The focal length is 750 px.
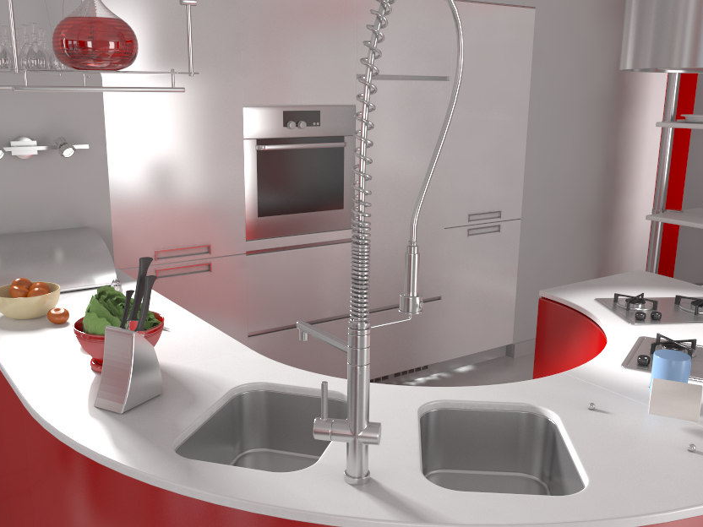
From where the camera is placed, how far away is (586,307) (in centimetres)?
254

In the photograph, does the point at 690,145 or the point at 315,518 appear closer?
the point at 315,518

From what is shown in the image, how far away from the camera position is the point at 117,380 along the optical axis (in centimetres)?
169

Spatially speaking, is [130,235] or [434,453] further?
[130,235]

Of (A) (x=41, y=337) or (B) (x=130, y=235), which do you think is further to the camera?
(B) (x=130, y=235)

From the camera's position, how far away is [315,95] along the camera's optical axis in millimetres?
3441

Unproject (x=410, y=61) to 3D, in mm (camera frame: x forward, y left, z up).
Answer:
(3713, -289, 996)

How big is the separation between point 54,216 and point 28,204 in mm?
105

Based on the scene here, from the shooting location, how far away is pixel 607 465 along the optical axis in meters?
1.47

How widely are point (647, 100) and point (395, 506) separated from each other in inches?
168

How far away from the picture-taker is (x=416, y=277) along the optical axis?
54.0 inches

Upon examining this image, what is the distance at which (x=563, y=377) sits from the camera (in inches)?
75.7

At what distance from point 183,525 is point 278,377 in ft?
1.84

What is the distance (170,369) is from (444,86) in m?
2.46

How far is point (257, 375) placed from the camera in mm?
1904

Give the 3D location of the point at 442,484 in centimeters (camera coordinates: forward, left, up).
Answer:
(175, -21, -52)

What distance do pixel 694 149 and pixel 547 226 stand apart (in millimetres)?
989

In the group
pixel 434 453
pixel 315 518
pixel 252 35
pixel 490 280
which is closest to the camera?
pixel 315 518

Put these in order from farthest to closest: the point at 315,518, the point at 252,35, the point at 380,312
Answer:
the point at 380,312
the point at 252,35
the point at 315,518

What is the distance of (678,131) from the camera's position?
16.2 feet

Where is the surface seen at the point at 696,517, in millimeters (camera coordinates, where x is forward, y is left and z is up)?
(1332, -614, -452)

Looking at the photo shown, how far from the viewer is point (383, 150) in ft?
12.2

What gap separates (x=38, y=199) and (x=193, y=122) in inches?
27.3
